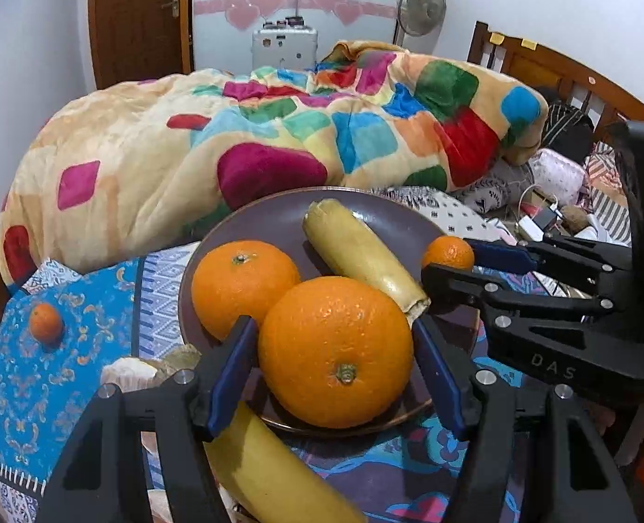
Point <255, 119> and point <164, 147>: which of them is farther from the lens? point <255, 119>
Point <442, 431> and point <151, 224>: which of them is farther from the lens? point <151, 224>
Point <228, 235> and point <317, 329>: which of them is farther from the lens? point <228, 235>
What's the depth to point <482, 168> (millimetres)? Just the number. 478
